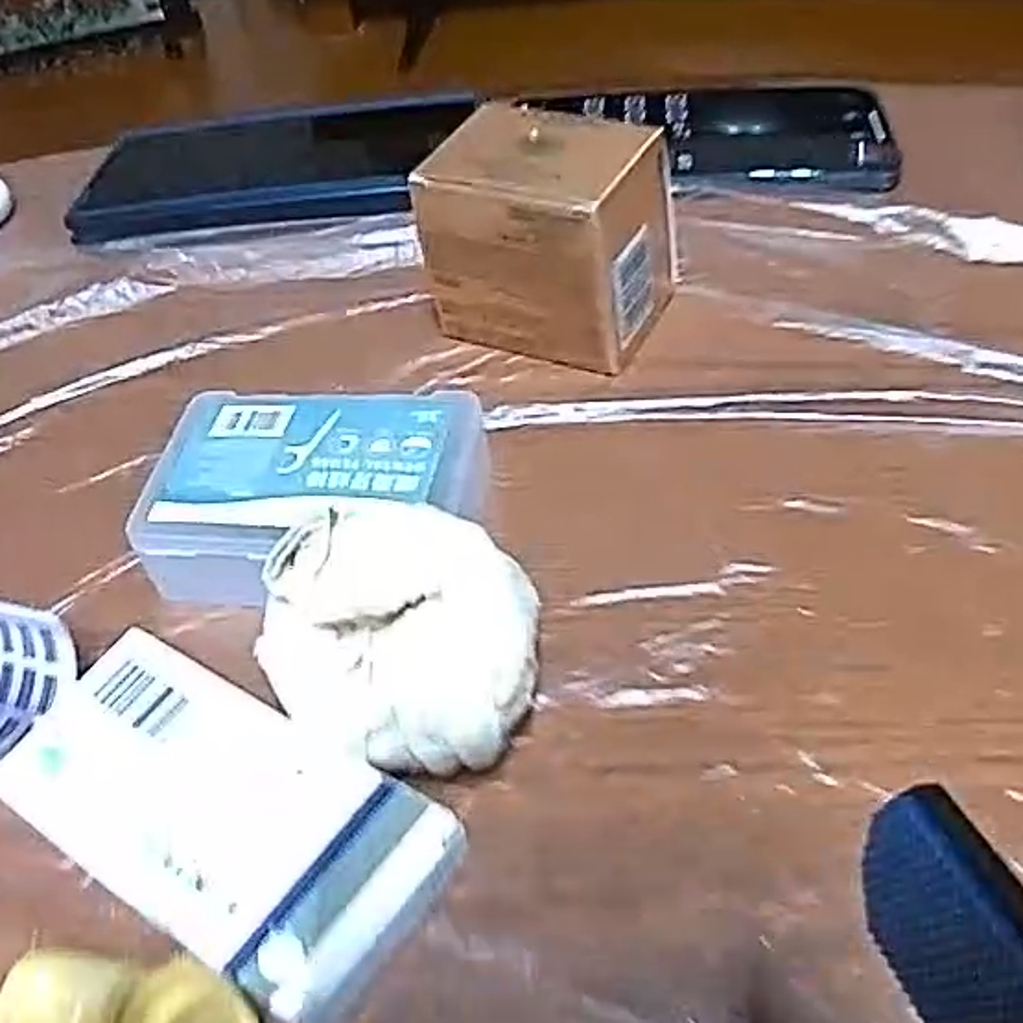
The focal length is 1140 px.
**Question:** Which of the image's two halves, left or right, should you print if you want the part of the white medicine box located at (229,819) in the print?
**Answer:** left

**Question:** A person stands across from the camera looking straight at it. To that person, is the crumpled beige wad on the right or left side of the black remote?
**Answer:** right

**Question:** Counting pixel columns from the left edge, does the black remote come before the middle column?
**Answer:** no

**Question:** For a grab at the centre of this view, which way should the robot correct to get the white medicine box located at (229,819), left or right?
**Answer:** left

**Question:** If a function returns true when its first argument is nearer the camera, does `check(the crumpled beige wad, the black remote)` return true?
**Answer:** yes

